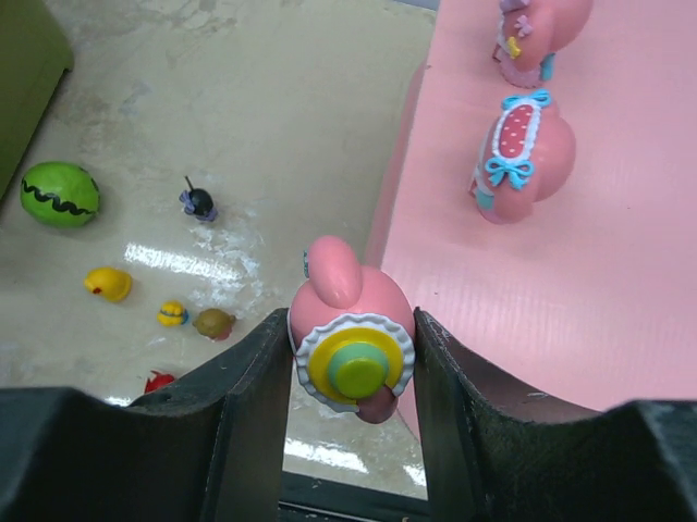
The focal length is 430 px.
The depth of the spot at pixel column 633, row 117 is 23.1 cm.
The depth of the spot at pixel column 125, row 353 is 53.3 cm.
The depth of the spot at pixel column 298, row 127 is 61.1 cm.
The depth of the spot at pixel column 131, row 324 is 54.0 cm.
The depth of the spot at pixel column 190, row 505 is 6.3 cm.
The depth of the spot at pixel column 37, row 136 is 58.0 cm.
